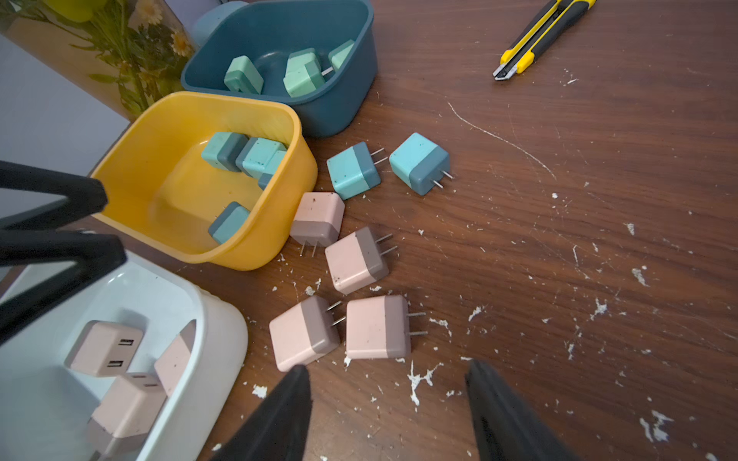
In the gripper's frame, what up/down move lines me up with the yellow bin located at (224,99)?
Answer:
Up by 3.3in.
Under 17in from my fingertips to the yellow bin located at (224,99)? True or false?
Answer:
True.
